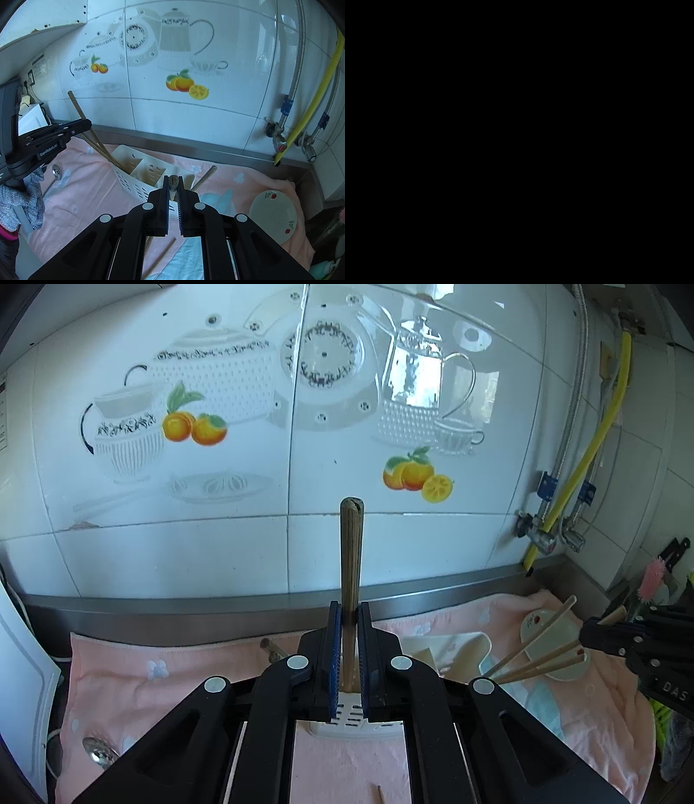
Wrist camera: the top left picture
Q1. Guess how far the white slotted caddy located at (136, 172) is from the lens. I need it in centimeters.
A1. Close to 29.5 centimeters.

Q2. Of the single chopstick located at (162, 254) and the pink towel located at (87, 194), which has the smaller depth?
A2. Should be the single chopstick.

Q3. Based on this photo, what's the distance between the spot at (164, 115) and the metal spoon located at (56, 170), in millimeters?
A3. 453 millimeters or so.

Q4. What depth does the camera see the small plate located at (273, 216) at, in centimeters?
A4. Depth: 28.1 centimeters.

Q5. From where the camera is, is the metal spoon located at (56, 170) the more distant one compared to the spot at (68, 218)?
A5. yes

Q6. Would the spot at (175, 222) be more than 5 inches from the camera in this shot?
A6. yes

